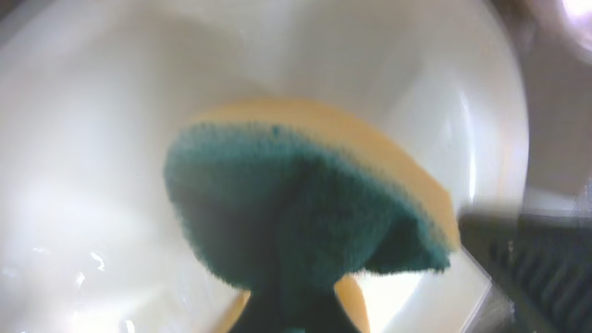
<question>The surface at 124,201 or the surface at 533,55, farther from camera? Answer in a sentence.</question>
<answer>The more distant is the surface at 533,55.</answer>
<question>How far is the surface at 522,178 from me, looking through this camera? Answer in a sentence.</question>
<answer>The camera is 0.168 metres from the surface at 522,178.</answer>
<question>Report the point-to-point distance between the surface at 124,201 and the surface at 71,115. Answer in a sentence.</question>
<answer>They're about 0.029 metres apart.</answer>
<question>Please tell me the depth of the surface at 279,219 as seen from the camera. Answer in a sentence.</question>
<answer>I'd say 0.078 metres.</answer>
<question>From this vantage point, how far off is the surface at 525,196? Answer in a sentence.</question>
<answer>It's about 0.176 metres away.</answer>
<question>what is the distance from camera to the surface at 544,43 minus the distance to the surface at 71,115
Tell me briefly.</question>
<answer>0.061 metres.</answer>
